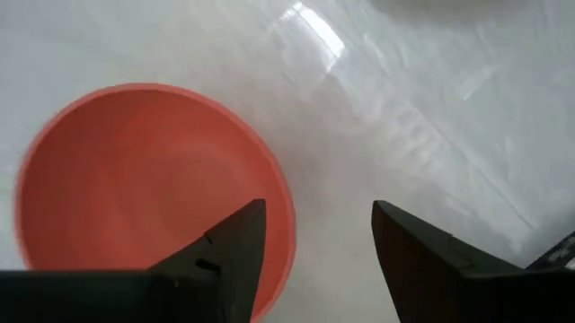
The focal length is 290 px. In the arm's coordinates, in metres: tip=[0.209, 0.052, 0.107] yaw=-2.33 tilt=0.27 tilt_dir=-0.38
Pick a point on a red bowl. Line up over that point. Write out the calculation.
Red bowl: pixel (146, 164)
Where the gripper would land: (318, 173)
Error right in the picture ≈ -0.109 m
Error up in the picture ≈ 0.009 m
Picture right, in the arm's axes = (cos(yaw), sin(yaw)) = (cos(-2.33), sin(-2.33)) = (-0.688, -0.725)
Picture up, in the arm's axes = (-sin(yaw), cos(yaw)) = (0.725, -0.688)
Move = error right × picture right + error up × picture up = -0.109 × (-0.688, -0.725) + 0.009 × (0.725, -0.688) = (0.082, 0.073) m
Goal = tip + move = (0.209, 0.052) + (0.082, 0.073) = (0.291, 0.125) m
Length of the move = √(0.082² + 0.073²) = 0.110 m
Lined up before moving (within 0.02 m)? 0.110 ≥ 0.02, so no
